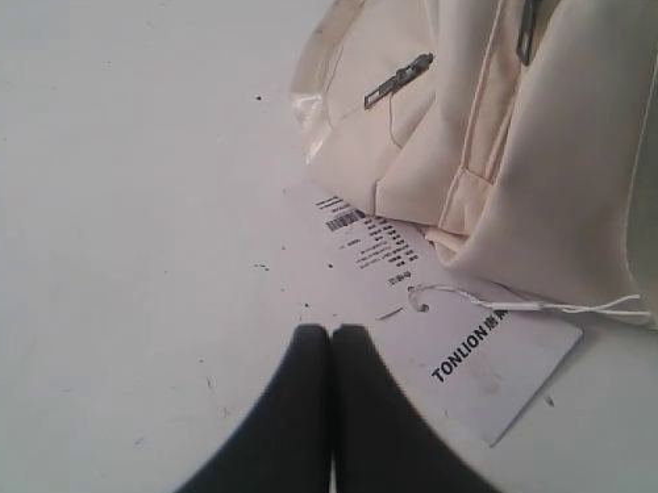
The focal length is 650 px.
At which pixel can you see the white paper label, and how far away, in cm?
(480, 354), 26.3 cm

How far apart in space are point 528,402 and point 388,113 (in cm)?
12.8

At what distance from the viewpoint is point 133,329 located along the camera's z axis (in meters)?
0.288

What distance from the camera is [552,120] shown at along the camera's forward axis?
19.5 cm

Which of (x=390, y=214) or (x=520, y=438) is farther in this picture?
(x=390, y=214)

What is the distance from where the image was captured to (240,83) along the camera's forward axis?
44.9cm

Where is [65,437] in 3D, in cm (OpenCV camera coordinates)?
(-10.0, 7.2, 25.2)

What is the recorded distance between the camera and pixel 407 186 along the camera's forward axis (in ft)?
0.874

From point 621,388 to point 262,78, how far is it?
12.18 inches

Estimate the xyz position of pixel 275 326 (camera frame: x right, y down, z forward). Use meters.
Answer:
(-0.023, 0.034, 0.282)

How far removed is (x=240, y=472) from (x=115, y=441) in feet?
0.638

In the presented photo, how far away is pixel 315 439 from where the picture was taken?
8.2 centimetres

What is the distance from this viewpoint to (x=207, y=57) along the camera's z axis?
48.6 centimetres

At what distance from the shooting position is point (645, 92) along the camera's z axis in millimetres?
185

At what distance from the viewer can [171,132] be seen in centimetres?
40.9

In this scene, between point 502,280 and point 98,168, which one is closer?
point 502,280

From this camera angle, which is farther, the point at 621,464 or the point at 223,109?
the point at 223,109

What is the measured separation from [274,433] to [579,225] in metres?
0.162
